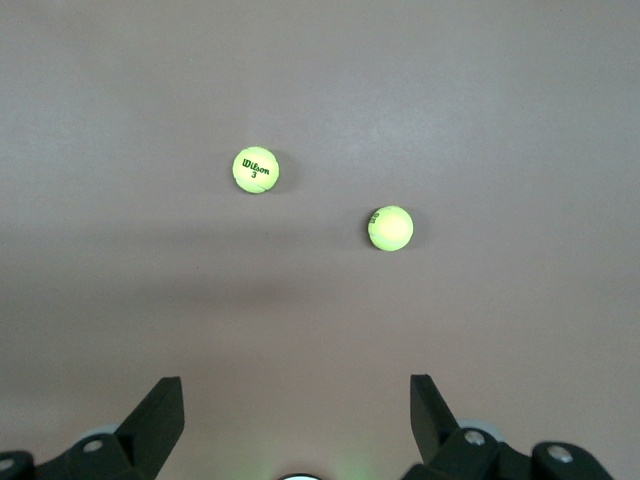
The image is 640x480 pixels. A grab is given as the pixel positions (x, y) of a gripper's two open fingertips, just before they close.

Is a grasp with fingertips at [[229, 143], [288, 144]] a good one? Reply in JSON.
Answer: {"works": false, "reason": "slips"}

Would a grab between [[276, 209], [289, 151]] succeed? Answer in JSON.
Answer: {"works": false, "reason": "slips"}

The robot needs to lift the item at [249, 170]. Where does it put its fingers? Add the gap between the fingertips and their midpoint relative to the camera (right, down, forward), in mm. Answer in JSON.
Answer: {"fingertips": [[257, 141], [257, 198]], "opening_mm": 85, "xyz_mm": [-98, -108, 586]}

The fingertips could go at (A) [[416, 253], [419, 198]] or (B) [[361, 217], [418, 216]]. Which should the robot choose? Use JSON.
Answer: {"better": "B", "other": "slips"}

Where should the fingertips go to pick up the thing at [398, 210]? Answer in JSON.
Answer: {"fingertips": [[370, 249], [408, 205]]}

